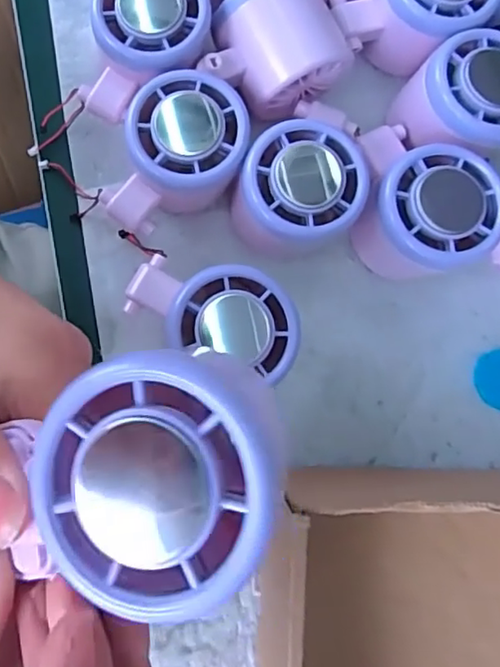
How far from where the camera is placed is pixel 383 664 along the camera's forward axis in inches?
11.98

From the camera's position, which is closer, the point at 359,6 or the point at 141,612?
the point at 141,612

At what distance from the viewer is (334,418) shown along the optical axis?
30.3cm

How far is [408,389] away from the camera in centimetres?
31.1

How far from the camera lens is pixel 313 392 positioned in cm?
30.2

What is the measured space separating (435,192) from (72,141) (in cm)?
18.2

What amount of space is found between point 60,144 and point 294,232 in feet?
0.451

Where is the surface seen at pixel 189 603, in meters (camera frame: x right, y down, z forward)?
(-0.014, 0.054, 0.131)

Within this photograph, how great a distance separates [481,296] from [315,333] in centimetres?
8.9

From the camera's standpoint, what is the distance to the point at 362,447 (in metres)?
0.305

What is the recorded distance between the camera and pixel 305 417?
0.985ft

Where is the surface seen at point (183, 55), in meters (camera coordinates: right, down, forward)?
(-0.030, -0.128, 0.251)

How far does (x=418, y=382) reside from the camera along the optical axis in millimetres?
313

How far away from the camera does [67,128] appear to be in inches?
11.37

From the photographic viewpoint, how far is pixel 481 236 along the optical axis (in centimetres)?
26.9

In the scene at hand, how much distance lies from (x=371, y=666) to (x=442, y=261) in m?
0.185

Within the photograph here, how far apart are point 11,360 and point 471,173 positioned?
0.693 ft

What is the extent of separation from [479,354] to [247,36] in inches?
7.68

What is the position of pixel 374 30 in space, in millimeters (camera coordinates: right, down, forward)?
(63, -155, 286)
